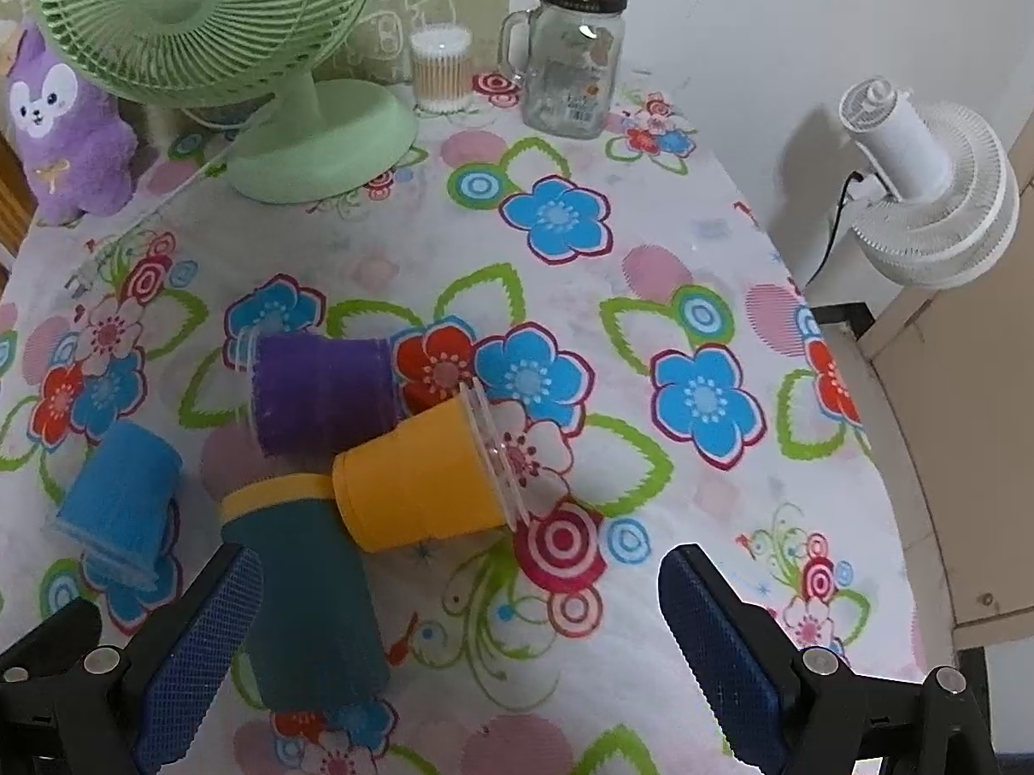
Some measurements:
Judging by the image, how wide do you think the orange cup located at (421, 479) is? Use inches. Around 2.3 inches
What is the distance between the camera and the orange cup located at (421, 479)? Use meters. Around 0.230 meters
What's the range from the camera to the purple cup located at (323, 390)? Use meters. Around 0.256 meters
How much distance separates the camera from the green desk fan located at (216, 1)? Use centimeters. Around 19.7 centimeters
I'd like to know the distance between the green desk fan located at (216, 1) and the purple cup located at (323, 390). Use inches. Around 8.9 inches
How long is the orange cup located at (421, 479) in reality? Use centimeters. Around 8.2 centimeters
